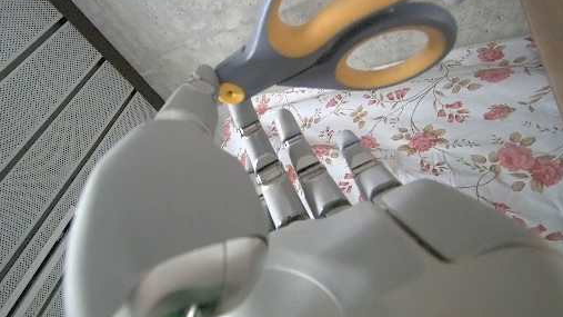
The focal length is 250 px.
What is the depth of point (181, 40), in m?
1.120
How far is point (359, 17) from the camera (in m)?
0.092
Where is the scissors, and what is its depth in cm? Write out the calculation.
Position in the image: (294, 56)
Edges: (255, 27), (455, 27)
Size in the image = 455 - 255 = 200 px
Actual size ~ 7.8 cm
Distance from the camera = focal length * actual size / size in the image = 250 * 7.8 / 200 = 9.8 cm
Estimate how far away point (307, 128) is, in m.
0.814
